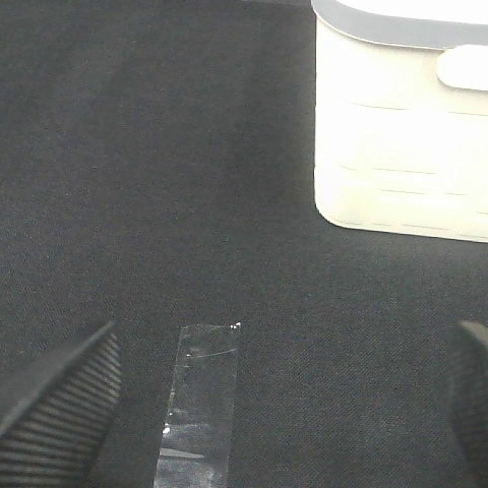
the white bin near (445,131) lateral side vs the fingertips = Right.
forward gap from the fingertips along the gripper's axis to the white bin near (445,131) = 226 mm.
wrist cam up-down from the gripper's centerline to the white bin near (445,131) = Up 12 mm.
